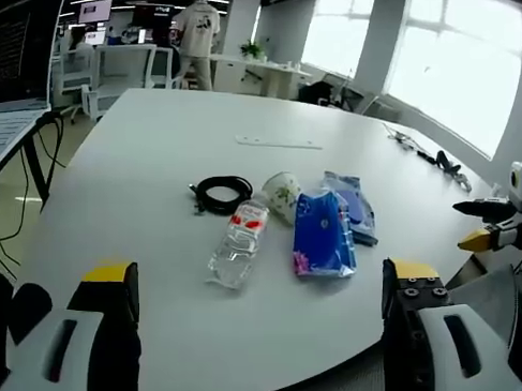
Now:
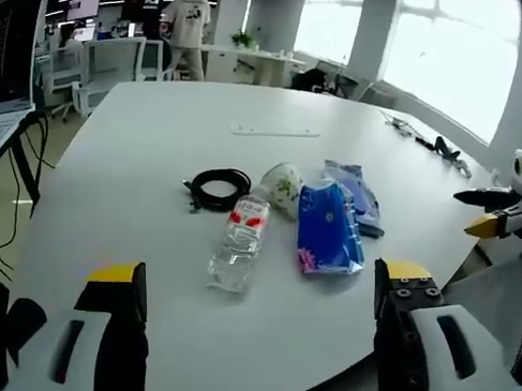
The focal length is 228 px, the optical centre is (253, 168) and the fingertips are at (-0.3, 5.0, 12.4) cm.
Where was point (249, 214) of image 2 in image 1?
[249, 217]
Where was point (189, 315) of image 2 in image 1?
[188, 307]
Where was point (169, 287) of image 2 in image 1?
[171, 281]
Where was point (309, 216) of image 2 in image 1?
[304, 222]
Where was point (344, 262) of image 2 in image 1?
[335, 266]
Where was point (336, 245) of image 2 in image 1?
[329, 250]
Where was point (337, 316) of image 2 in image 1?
[328, 316]
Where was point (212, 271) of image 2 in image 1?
[212, 267]
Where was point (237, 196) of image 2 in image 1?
[239, 201]
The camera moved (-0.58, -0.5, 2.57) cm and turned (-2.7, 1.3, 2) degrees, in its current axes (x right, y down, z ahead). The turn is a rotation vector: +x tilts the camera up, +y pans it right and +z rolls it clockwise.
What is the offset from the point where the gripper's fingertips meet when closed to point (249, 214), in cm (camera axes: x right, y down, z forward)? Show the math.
Match in image 1: (249, 217)
Lens distortion: small
Corrected for the turn = (249, 217) rotated by (2.7, -1.3, -2) degrees = (245, 206)
Parallax in y = 206 − 214 = -8 px, too small to triangulate
Depth ≈ 29.0 cm
Right of the camera = (x − centre x) × depth / focal length = (249 − 253) × 29.0 / 228 = -0.5 cm
Down from the camera = (y − centre y) × depth / focal length = (214 − 168) × 29.0 / 228 = 5.9 cm
Offset = (right, down, depth) − fingertips = (-0.5, 5.9, 29.0) − (-0.3, 5.0, 12.4) = (-0.2, 0.9, 16.6) cm
If I closed now, would that point be between the fingertips? no
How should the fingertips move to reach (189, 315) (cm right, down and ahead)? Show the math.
Match in image 1: (188, 307)
Lens distortion: too large to triangulate
Depth ≈ 20.8 cm
Right of the camera ≈ -7.2 cm
Down from the camera ≈ 16.5 cm
Offset = (right, down, depth) − fingertips = (-7.2, 16.5, 20.8) − (-0.3, 5.0, 12.4) = (-6.9, 11.5, 8.4) cm
If I closed now, would that point be between the fingertips? no
